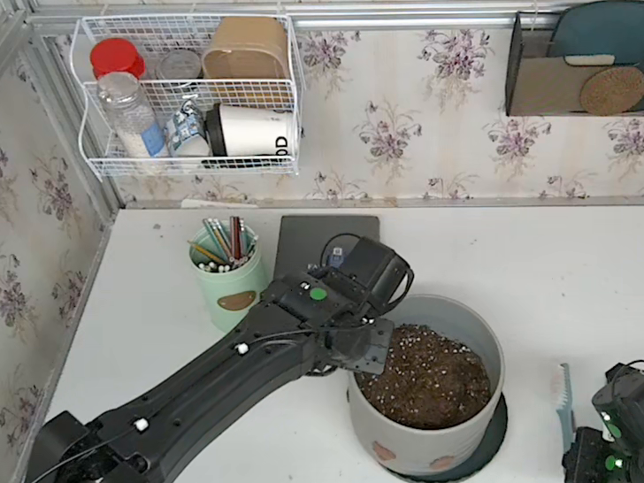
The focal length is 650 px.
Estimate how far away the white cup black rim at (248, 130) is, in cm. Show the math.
Opposite edges: (203, 130), (292, 130)
Actual span ≈ 12.5 cm
Span in the image = 292 − 203 = 89 px
Depth = focal length × actual span ÷ span in the image = 650 × 12.5 ÷ 89 = 91.3 cm
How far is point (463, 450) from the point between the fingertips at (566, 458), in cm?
12.7
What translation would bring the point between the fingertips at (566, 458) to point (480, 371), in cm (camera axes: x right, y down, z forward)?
-9.5, -9.2, 9.1
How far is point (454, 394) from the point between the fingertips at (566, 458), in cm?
16.1
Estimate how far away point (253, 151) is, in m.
0.960
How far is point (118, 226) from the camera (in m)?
1.210
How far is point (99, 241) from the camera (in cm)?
121.9
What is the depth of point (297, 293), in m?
0.584
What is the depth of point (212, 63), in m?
0.911
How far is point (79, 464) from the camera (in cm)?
47.6
